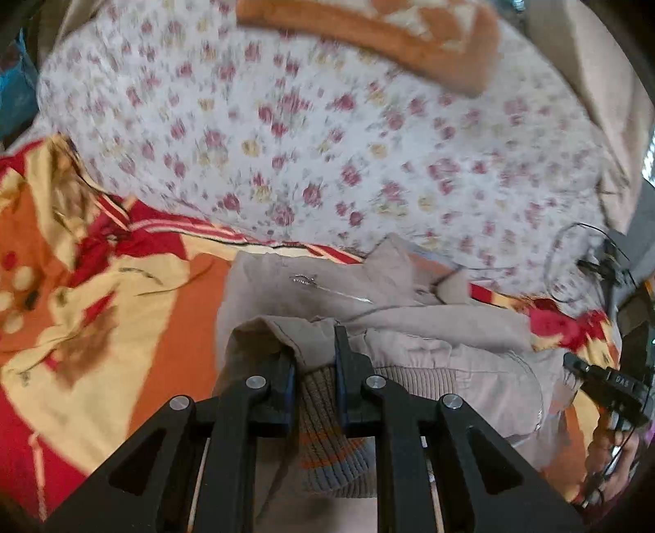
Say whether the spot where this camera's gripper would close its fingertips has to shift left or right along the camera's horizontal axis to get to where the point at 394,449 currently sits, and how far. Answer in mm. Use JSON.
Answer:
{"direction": "right", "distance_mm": 20}

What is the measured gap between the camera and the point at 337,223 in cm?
34.9

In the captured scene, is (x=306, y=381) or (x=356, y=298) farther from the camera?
(x=356, y=298)

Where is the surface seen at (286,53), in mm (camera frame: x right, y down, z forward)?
(-43, -306, 261)

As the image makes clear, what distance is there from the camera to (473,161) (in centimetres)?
35.0

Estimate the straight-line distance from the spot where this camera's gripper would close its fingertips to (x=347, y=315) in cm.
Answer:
13.5

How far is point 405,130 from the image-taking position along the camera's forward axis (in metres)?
0.32

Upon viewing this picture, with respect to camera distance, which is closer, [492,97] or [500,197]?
[492,97]

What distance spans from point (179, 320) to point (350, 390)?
0.22 meters

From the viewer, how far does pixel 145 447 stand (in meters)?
0.04

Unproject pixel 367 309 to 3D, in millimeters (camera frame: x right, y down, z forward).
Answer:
(58, 46, 278)

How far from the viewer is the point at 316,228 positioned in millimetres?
352

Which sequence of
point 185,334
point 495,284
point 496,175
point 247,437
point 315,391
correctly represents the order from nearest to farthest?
point 247,437, point 315,391, point 185,334, point 496,175, point 495,284

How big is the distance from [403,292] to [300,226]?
16.8 centimetres

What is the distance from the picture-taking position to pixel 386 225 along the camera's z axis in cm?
35.3

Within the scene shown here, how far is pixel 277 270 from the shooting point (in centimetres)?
27.3

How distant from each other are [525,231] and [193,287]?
587 millimetres

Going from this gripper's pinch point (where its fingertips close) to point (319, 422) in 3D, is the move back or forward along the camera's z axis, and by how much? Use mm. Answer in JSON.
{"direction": "back", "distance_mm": 41}

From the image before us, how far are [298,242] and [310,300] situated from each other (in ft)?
0.39

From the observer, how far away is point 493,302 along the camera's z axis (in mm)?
395

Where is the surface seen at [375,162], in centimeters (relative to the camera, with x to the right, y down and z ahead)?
(8.3, -14.9, 32.7)

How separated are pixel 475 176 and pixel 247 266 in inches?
15.46

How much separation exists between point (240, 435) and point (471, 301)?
37.6 cm

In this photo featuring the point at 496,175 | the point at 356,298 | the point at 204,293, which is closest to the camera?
the point at 204,293

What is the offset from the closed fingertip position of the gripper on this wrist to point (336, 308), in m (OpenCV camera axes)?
(0.021, 0.008, 0.134)

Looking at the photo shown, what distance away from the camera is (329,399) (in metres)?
0.09

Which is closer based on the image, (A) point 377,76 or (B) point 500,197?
(A) point 377,76
